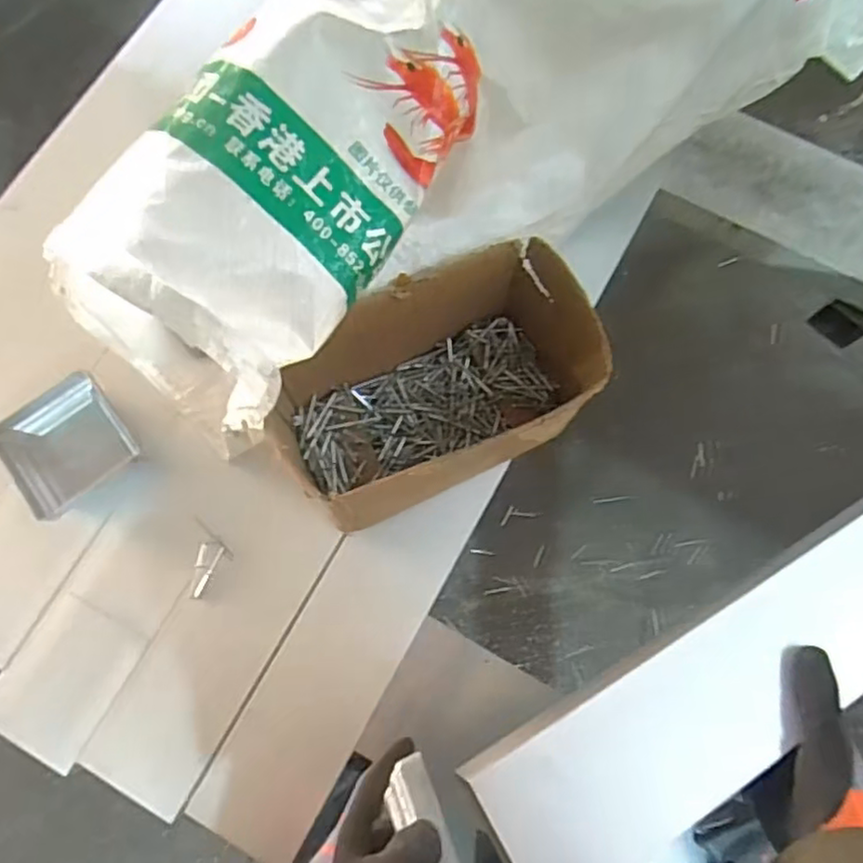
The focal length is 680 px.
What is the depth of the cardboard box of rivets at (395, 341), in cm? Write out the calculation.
Opposite edges: (280, 455), (589, 301)
Physical size ≈ 28.8 cm
Apparent size = √((589 − 280)² + (455 − 301)²) = 345 px
Depth = focal length × physical size ÷ apparent size = 680 × 28.8 ÷ 345 = 56.8 cm
